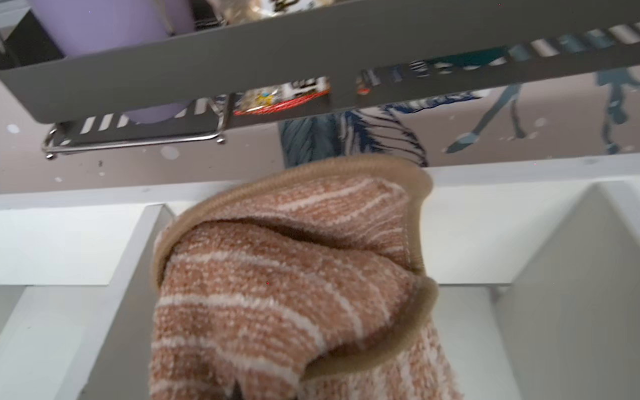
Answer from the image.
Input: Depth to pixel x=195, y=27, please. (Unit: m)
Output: About 0.190 m
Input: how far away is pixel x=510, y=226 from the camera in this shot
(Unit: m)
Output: About 0.183 m
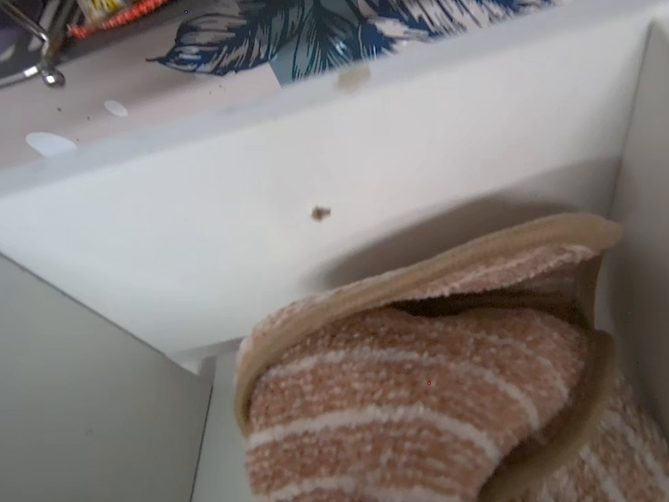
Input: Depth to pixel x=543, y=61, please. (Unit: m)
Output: About 0.099 m
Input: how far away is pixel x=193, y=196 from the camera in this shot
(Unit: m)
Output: About 0.139 m
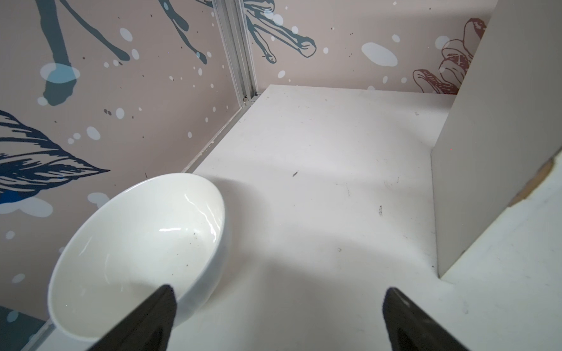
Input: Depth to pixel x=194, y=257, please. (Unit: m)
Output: About 0.195 m
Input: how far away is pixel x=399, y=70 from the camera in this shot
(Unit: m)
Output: About 0.377 m
